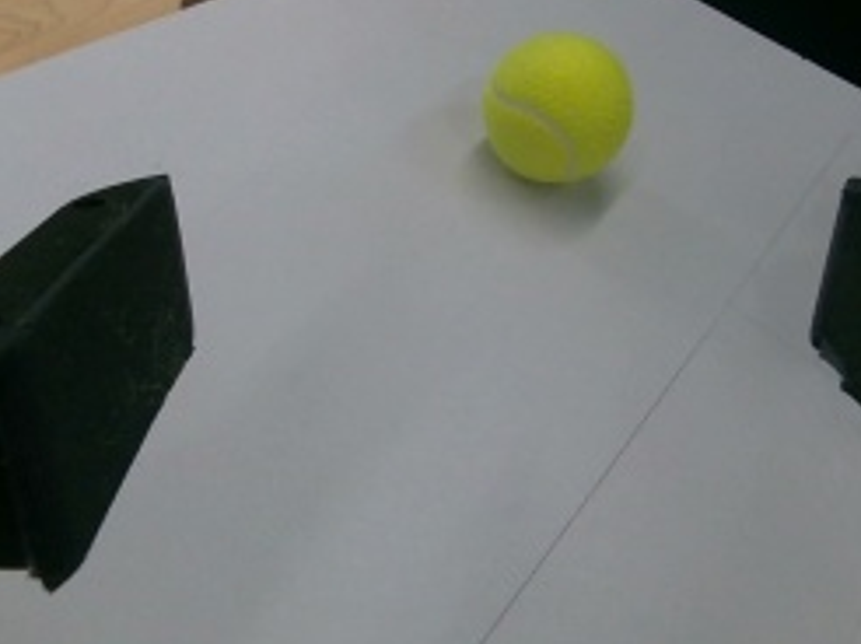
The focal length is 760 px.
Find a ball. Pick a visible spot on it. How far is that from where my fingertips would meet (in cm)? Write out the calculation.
Where the fingertips would meet: at (488, 250), depth ≈ 10.8 cm
Ball: at (558, 106), depth ≈ 31.4 cm
Forward = object depth − fingertip depth = 31.4 − 10.8 = 20.6 cm
Right of the fingertips ≈ 3.8 cm
Down from the fingertips ≈ -6.9 cm
Total distance = √(forward² + right² + down²) = √(20.6² + 3.8² + (-6.9)²) = 22.1 cm
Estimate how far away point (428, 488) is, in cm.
24.5
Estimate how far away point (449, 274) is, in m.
0.307
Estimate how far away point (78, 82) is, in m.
0.339
